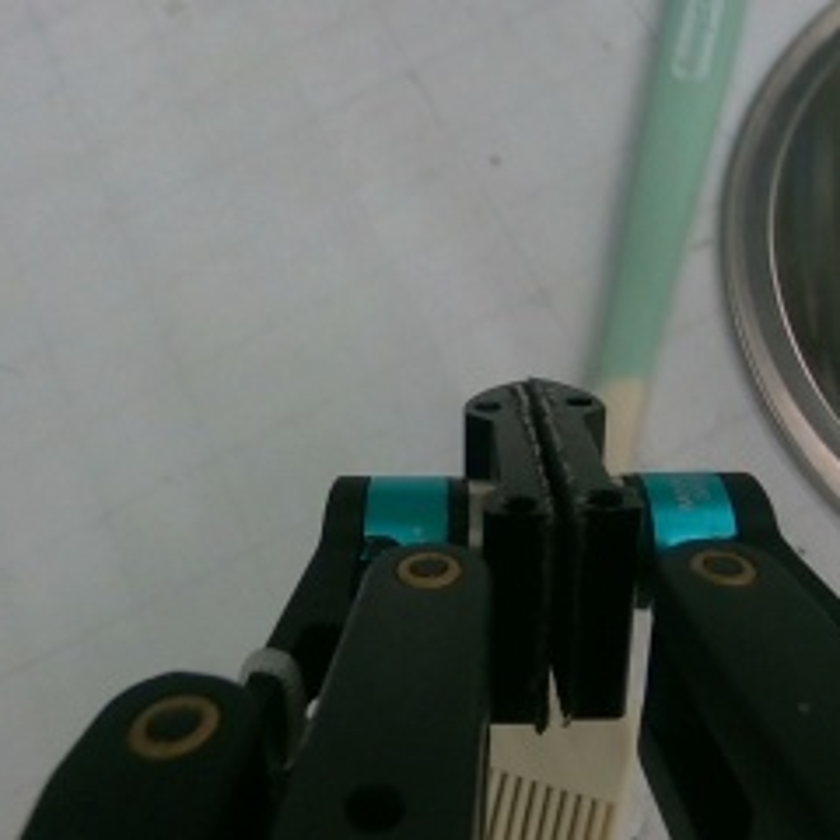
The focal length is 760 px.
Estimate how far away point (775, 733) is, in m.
0.049
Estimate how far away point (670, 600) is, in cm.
6.5
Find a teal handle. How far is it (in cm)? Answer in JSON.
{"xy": [680, 40], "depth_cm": 15.5}
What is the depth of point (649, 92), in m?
0.155
